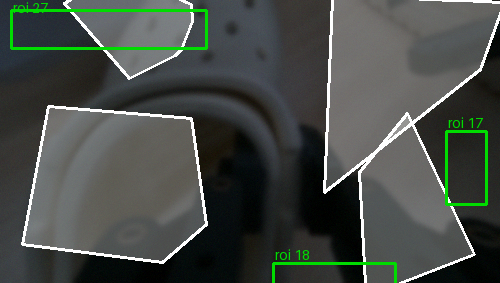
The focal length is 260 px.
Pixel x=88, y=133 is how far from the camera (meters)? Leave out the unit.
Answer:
0.081
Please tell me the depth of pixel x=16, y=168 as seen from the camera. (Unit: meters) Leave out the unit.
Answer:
0.152
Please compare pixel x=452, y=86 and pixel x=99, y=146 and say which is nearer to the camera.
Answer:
pixel x=99, y=146
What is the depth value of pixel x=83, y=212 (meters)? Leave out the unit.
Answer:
0.087
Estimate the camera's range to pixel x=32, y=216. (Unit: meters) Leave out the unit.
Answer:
0.080
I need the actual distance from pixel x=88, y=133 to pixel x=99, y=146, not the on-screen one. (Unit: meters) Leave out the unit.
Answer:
0.005
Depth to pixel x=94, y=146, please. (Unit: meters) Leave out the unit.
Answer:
0.080
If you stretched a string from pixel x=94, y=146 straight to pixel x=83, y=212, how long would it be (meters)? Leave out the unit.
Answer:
0.025
